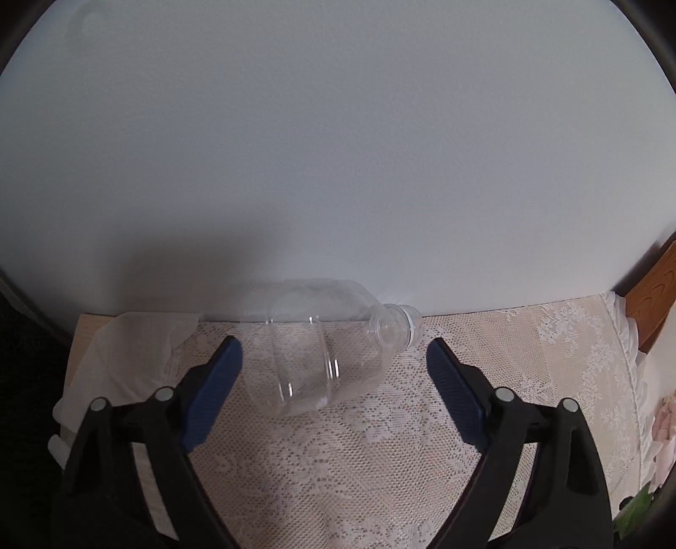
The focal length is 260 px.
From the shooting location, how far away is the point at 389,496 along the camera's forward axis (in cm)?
10.9

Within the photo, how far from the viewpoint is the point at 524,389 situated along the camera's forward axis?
15.8 centimetres

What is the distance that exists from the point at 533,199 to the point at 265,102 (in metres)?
0.142

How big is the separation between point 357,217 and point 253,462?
0.466ft

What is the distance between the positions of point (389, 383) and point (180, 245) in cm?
14.7

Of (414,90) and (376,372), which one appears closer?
(414,90)

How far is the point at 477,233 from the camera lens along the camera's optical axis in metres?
0.131

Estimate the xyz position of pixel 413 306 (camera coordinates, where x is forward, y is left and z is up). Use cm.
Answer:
(18.4, -5.9, -2.3)

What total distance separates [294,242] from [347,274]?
0.129 feet

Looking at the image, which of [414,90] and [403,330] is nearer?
[414,90]

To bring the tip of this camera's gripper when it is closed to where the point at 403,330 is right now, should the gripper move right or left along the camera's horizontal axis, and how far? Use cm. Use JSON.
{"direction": "right", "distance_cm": 4.9}

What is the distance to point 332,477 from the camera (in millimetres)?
114

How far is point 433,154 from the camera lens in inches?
3.58

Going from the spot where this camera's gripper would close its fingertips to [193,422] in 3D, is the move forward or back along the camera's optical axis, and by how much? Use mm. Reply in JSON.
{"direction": "back", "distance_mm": 69}

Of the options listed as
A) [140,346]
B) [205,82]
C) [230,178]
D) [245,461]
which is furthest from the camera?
[140,346]

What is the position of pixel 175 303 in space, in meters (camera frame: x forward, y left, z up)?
(0.152, 0.106, -0.019)

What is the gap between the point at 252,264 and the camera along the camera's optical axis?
0.133 metres

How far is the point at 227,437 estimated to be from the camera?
119mm

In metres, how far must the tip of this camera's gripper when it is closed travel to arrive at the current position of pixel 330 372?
0.034

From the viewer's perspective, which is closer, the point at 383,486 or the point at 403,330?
the point at 383,486

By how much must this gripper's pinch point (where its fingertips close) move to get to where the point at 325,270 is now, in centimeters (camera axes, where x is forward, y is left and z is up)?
(1.3, 0.4, 3.7)

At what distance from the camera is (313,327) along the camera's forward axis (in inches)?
6.65

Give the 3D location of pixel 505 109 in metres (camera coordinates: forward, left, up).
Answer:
(0.072, -0.070, 0.067)

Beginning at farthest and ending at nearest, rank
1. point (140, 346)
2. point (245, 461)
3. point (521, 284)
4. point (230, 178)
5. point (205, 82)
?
point (521, 284) > point (140, 346) > point (245, 461) > point (230, 178) > point (205, 82)

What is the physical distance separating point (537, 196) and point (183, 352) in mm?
233

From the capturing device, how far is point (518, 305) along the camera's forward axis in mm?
214

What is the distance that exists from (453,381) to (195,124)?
0.130 m
